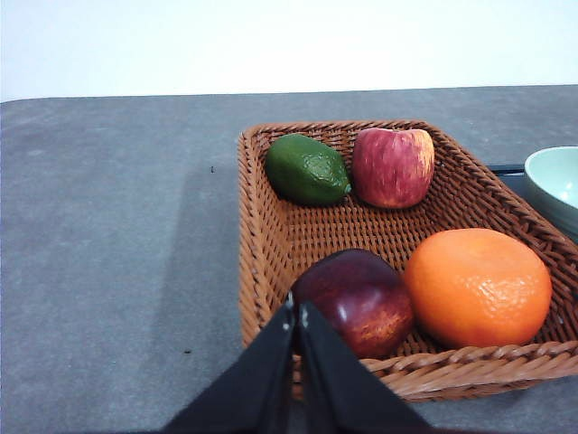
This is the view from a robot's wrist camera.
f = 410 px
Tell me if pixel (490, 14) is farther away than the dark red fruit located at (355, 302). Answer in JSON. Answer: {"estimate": true}
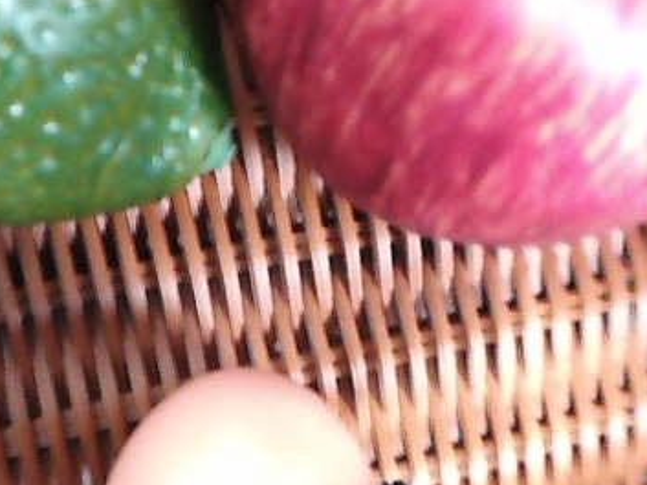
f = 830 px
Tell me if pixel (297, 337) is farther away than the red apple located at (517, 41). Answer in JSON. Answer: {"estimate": true}
